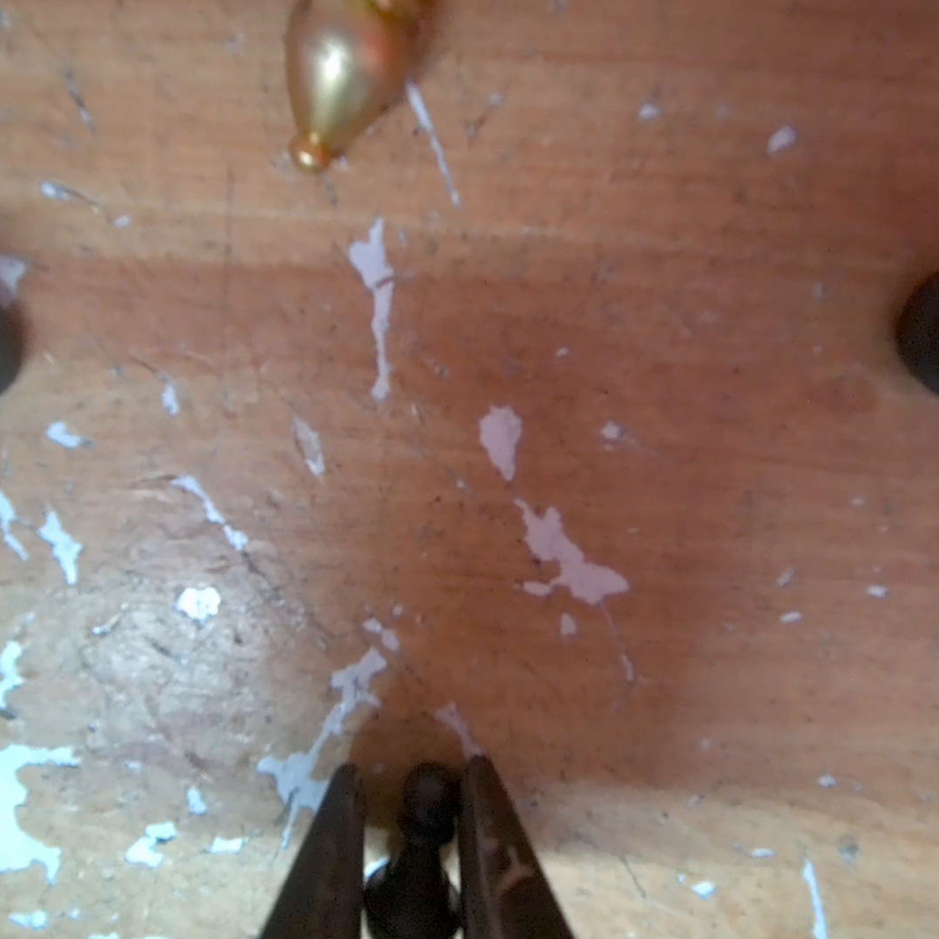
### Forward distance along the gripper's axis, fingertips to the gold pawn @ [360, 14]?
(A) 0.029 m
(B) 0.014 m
(B) 0.014 m

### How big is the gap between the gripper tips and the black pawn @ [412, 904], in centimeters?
1.4 cm

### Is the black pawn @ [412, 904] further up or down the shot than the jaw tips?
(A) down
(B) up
(A) down

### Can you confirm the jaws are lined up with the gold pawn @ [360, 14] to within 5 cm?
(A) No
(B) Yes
(A) No

